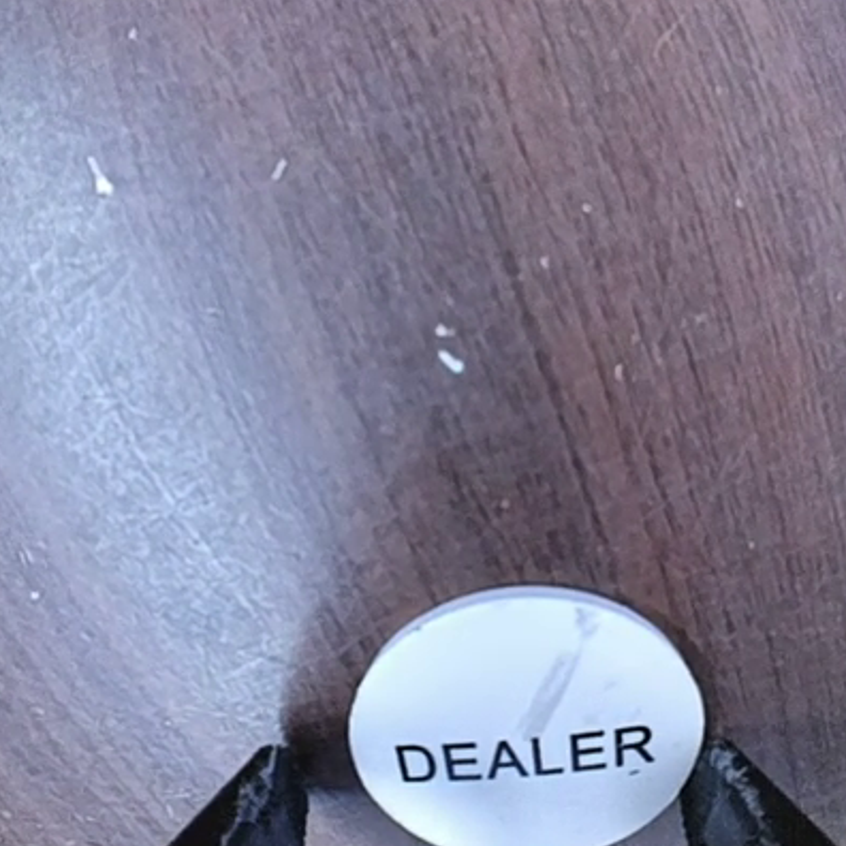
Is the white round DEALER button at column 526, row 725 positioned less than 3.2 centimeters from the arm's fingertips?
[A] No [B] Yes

[B]

